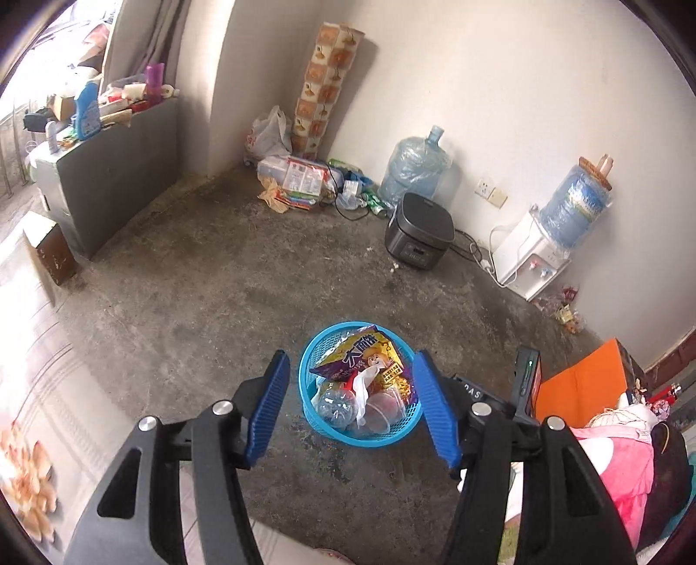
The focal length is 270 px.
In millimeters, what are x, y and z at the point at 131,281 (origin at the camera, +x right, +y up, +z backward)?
(-666, 34, -621)

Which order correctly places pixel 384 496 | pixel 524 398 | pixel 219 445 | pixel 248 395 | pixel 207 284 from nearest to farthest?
pixel 219 445 < pixel 248 395 < pixel 524 398 < pixel 384 496 < pixel 207 284

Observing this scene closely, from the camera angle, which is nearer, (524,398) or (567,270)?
(524,398)

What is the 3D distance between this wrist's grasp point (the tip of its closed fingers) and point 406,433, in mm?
386

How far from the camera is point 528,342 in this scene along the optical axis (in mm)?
1035

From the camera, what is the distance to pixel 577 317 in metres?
1.246

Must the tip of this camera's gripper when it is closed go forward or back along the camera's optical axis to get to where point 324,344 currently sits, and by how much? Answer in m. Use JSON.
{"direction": "forward", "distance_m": 0.387}

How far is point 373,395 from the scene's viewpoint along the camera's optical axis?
0.493 metres

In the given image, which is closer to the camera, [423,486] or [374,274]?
[423,486]

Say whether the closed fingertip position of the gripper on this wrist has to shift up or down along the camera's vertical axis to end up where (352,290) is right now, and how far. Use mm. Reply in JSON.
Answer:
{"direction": "up", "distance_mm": 43}

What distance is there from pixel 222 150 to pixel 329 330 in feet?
3.268

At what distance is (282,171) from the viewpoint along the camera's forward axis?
3.394 feet

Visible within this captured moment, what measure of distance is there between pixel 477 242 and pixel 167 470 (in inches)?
62.55

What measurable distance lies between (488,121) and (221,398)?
148.7cm

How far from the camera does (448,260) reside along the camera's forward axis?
1.174 m

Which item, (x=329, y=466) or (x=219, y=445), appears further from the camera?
(x=329, y=466)

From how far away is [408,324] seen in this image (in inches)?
34.25

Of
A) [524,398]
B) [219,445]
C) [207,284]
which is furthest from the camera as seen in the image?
[207,284]

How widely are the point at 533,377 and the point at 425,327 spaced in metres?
0.658

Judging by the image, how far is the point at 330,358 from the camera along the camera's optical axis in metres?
0.512

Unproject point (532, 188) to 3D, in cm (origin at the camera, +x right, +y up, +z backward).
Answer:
(94.7, 53.7, -106.4)

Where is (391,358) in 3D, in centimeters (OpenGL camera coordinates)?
(8.7, -13.3, -52.5)

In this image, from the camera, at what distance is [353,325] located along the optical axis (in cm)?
53.5

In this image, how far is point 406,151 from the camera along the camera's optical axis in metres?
1.018

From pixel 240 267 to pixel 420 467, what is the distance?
2.610 ft

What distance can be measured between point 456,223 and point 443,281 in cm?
50.3

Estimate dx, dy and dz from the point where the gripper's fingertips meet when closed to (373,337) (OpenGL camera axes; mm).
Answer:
(48, -53, -383)
